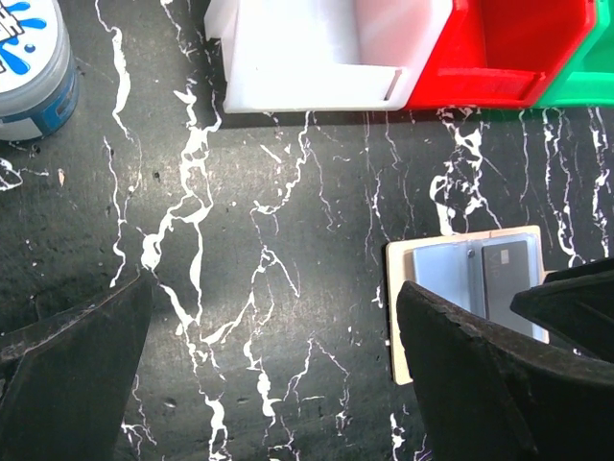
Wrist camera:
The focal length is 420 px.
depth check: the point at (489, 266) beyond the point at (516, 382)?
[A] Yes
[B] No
A

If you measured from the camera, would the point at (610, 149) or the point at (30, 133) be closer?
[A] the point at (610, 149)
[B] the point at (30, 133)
B

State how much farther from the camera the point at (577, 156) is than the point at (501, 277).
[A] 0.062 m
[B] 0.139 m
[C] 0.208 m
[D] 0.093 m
A

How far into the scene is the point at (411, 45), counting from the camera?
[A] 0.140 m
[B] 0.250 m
B

